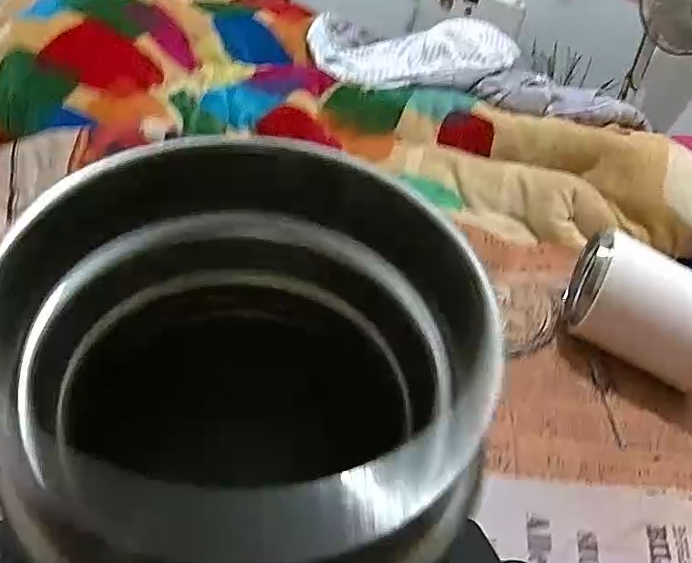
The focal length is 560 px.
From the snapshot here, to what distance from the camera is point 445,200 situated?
0.693 meters

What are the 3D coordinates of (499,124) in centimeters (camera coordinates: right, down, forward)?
(23.2, -23.1, 78.9)

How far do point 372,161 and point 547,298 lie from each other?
35.9 centimetres

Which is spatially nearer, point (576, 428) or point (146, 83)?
point (576, 428)

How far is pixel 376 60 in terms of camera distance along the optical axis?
3.151 ft

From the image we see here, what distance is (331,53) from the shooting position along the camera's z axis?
980 millimetres

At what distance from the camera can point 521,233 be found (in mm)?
677

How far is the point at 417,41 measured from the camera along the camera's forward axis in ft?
3.386

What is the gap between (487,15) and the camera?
165.1cm

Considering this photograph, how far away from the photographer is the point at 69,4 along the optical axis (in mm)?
703

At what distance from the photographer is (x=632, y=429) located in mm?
350

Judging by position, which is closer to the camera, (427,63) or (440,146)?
(440,146)

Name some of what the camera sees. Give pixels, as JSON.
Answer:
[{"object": "black metal flask cup", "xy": [235, 393]}]

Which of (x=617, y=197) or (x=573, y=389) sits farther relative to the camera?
(x=617, y=197)

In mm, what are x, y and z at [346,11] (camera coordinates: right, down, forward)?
(42, -1028, 1973)

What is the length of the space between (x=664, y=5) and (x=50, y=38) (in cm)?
172.0

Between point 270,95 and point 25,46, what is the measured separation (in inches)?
14.30

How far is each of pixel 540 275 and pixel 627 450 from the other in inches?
11.38
